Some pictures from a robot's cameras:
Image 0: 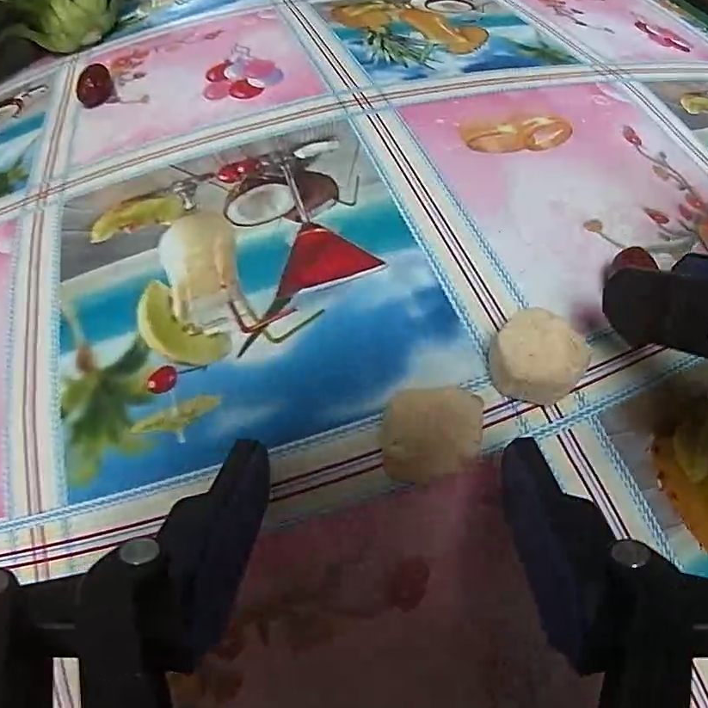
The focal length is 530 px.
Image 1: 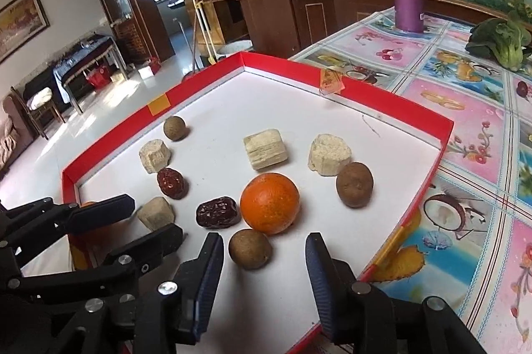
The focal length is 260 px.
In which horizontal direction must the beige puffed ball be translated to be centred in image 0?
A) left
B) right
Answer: A)
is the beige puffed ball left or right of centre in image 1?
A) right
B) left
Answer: B)
